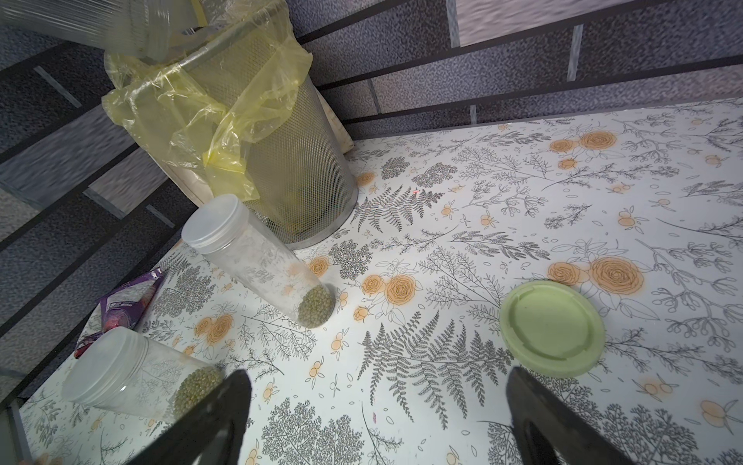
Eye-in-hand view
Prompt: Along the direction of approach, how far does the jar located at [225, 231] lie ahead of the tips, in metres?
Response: Around 0.132m to go.

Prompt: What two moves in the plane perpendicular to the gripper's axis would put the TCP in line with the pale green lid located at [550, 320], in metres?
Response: You'd move 0.161m right and 0.086m down.

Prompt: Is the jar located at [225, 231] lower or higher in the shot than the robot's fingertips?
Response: In the shot, the jar located at [225, 231] appears higher than the robot's fingertips.

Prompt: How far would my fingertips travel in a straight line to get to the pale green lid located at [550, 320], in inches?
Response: Approximately 8.6in.

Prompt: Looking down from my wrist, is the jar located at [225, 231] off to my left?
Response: yes

